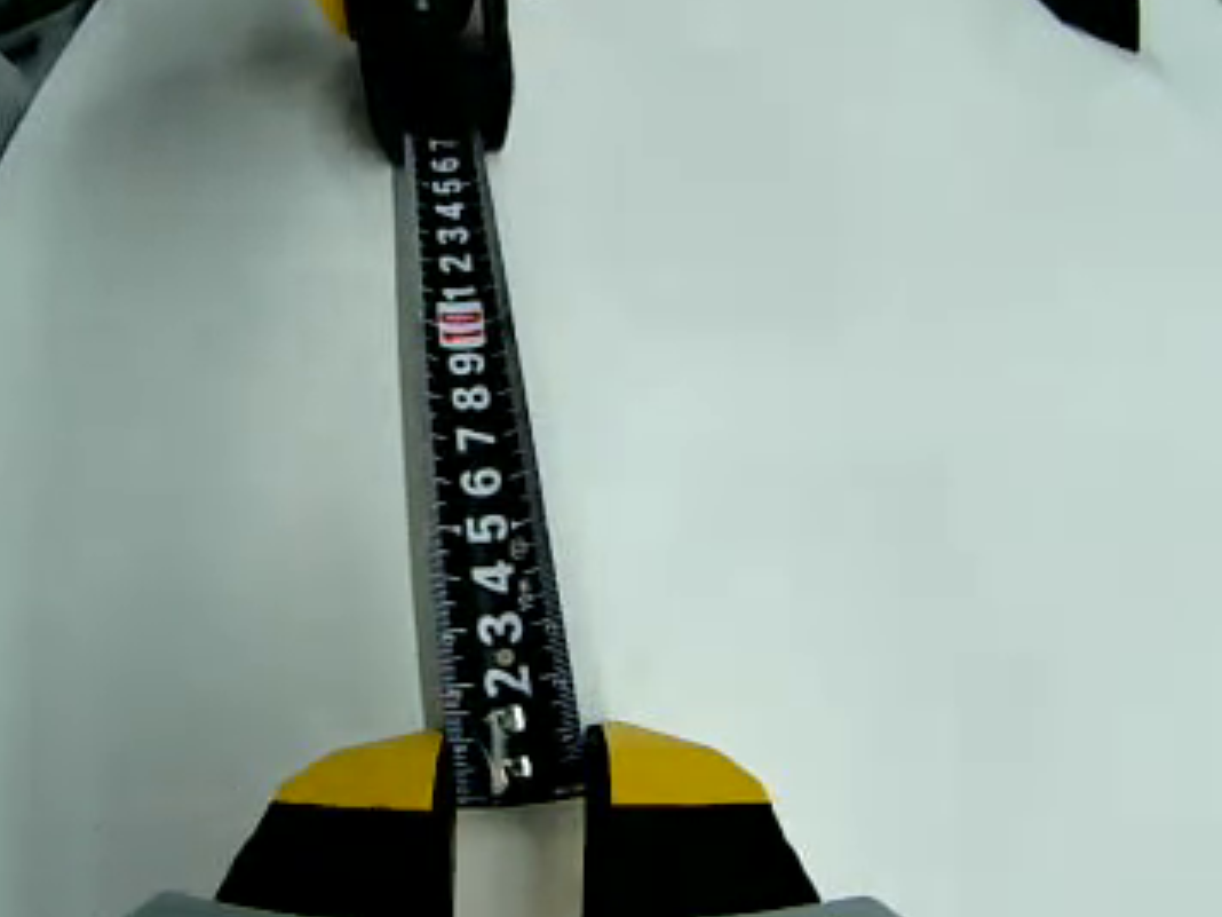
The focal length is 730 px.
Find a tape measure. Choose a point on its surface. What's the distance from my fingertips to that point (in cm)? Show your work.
Where the fingertips would meet: pixel (545, 703), depth ≈ 12.5 cm
Tape measure: pixel (509, 719), depth ≈ 11.7 cm
Forward = object depth - fingertip depth = 11.7 - 12.5 = -0.8 cm
Right of the fingertips ≈ -0.7 cm
Down from the fingertips ≈ -0.1 cm
Total distance = √(forward² + right² + down²) = √((-0.8)² + (-0.7)² + (-0.1)²) = 1.1 cm
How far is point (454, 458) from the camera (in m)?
0.151
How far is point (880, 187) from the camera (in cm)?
21.4
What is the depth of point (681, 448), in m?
0.162
